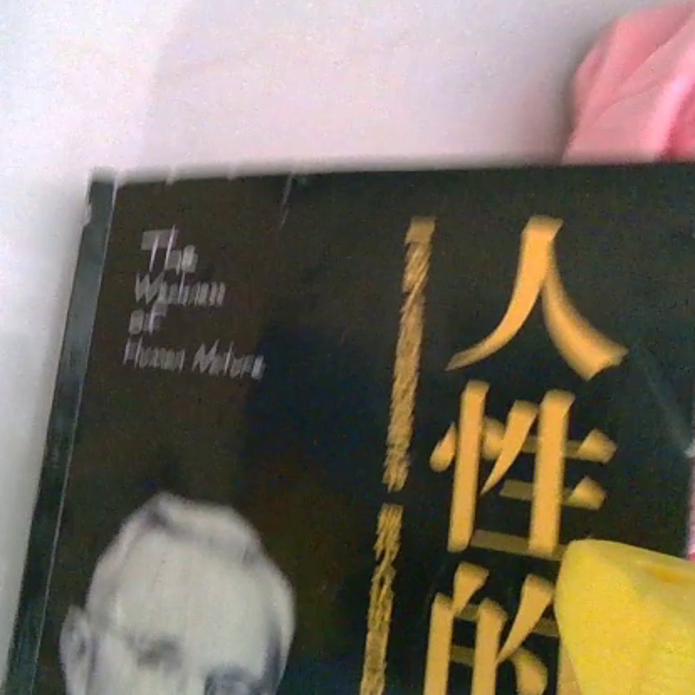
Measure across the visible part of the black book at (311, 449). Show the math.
Real size ≈ 14.4 cm
Opposite edges: (46, 449), (694, 449)
Size in the image = 694 - 46 = 648 px
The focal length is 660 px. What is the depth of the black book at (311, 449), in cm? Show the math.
Distance = focal length · real size / size in the image = 660 · 14.4 / 648 = 14.7 cm
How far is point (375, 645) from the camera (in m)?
0.132
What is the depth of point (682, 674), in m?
0.067
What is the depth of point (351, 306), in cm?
14.3
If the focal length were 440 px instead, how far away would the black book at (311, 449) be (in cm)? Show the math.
Distance = focal length · real size / size in the image = 440 · 14.4 / 648 = 9.8 cm
